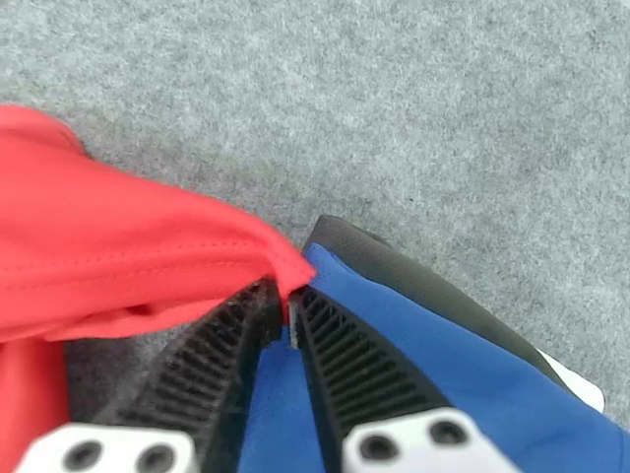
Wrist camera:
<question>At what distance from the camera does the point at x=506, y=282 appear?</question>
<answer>Roughly 0.231 m.</answer>
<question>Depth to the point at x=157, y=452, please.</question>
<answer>0.073 m.</answer>
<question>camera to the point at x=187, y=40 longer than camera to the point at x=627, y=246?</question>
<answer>No.</answer>
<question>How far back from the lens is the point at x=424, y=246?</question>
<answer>About 0.220 m.</answer>
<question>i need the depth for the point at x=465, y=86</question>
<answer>Roughly 0.225 m from the viewpoint.</answer>
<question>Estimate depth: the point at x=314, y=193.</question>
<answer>About 0.205 m.</answer>
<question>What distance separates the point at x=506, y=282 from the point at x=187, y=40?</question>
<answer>The distance is about 0.191 m.</answer>
